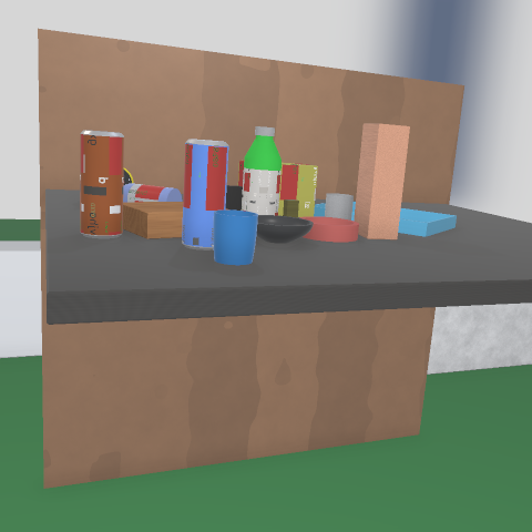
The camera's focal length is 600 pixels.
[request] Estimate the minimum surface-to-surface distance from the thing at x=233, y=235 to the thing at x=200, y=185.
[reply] around 0.034 metres
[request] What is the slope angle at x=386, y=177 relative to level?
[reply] around 90 degrees
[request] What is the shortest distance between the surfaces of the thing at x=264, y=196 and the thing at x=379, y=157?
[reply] around 0.129 metres
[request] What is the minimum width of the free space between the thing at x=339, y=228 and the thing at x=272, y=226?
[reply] around 0.010 metres
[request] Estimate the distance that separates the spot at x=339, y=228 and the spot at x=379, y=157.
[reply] around 0.129 metres
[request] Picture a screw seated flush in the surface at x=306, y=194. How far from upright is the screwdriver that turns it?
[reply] around 90 degrees
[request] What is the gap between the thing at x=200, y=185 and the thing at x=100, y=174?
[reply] around 0.085 metres
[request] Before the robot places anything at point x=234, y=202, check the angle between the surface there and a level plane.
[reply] around 90 degrees
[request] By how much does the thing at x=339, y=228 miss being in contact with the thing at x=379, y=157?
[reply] around 0.014 metres
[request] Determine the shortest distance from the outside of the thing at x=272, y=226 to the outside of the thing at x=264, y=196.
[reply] around 0.026 metres
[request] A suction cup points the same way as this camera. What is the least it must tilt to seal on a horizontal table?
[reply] around 78 degrees
